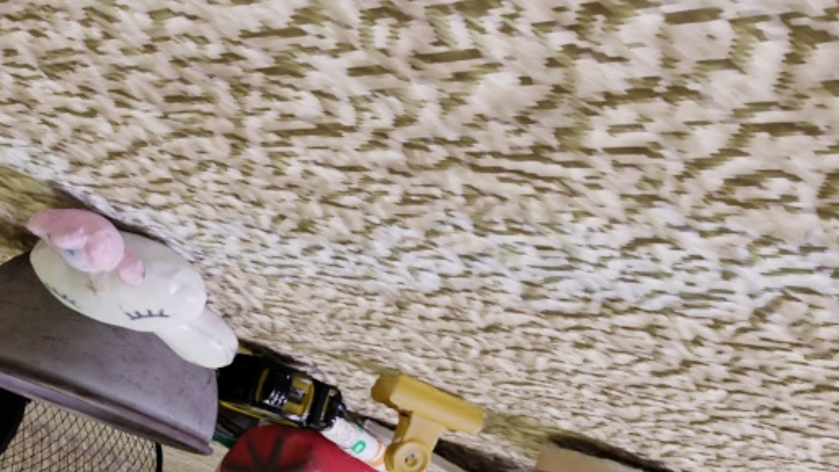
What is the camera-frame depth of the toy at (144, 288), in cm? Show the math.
Edge pixels: (31, 250), (237, 346)
True size parallel to the image plane ≈ 9.3 cm
Apparent size = sqrt((237 - 31)^2 + (346 - 250)^2) = 227 px
Focal length ≈ 1500 px
Distance = focal length * true size / apparent size = 1500 * 9.3 / 227 = 61.5 cm
